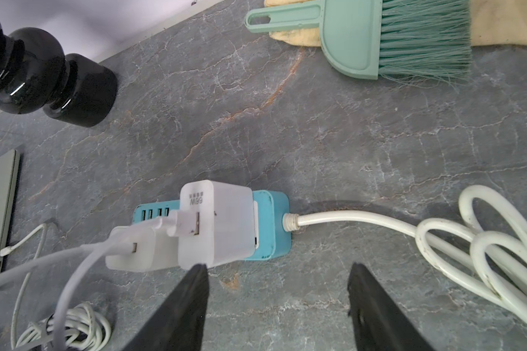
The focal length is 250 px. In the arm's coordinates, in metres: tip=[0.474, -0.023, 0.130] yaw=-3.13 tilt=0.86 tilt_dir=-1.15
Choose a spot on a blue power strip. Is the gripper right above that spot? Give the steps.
Blue power strip: pixel (275, 239)
Going straight down, the gripper lands at: (338, 254)
Offset right in the image: about -0.040 m
Offset up in the image: about 0.010 m
Image right, in the arm's axes = (cos(yaw), sin(yaw)) = (cos(-3.13), sin(-3.13)) = (-1.000, -0.012)
Image up, in the arm's axes = (-sin(yaw), cos(yaw)) = (0.012, -1.000)
Move = offset right * image right + offset up * image up = -0.040 * (-1.000, -0.012) + 0.010 * (0.012, -1.000) = (0.040, -0.010) m
Goal = tip + move = (0.474, -0.023) + (0.040, -0.010) = (0.514, -0.033) m
Distance to move = sqrt(0.040^2 + (-0.010)^2) = 0.041 m
Lined up (within 0.02 m)? 0.041 >= 0.02, so no
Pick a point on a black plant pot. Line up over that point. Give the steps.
Black plant pot: pixel (56, 90)
Going straight down, the gripper lands at: (338, 254)
Offset right in the image: about -0.329 m
Offset up in the image: about 0.169 m
Image right, in the arm's axes = (cos(yaw), sin(yaw)) = (cos(-3.13), sin(-3.13)) = (-1.000, -0.012)
Image up, in the arm's axes = (-sin(yaw), cos(yaw)) = (0.012, -1.000)
Move = offset right * image right + offset up * image up = -0.329 * (-1.000, -0.012) + 0.169 * (0.012, -1.000) = (0.331, -0.165) m
Goal = tip + move = (0.474, -0.023) + (0.331, -0.165) = (0.805, -0.188) m
Distance to move = sqrt(0.331^2 + (-0.165)^2) = 0.370 m
Lined up already (within 0.02 m)? 0.370 >= 0.02, so no
